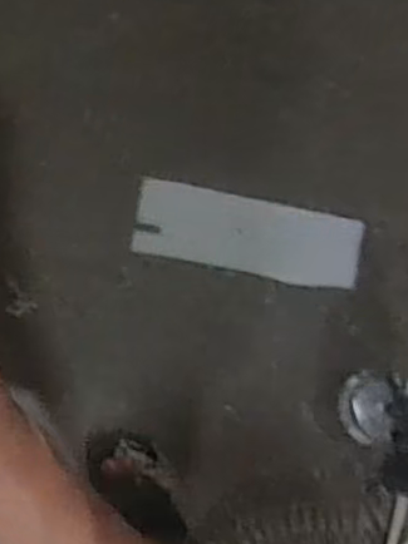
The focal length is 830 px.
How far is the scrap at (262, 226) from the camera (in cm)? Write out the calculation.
Opposite edges: (135, 214), (359, 261)
Real span ≈ 31.4 cm
Span in the image = √((359 - 135)² + (261 - 214)²) = 229 px
Distance from the camera = focal length × real span / span in the image = 830 × 31.4 / 229 = 113.8 cm
